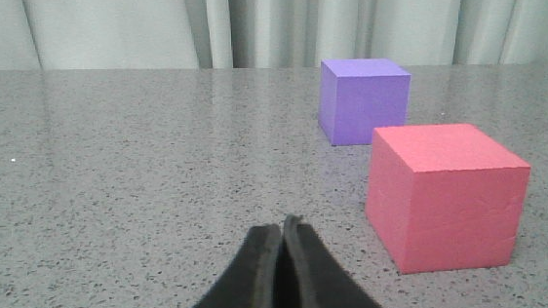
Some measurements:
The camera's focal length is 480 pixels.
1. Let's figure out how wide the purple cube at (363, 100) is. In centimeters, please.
That'd be about 7.7 cm.
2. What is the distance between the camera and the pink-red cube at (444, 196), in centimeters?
Looks like 23.1 cm.
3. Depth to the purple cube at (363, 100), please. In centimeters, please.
Close to 38.6 cm.
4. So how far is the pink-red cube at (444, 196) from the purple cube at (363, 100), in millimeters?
I'd say 166 mm.
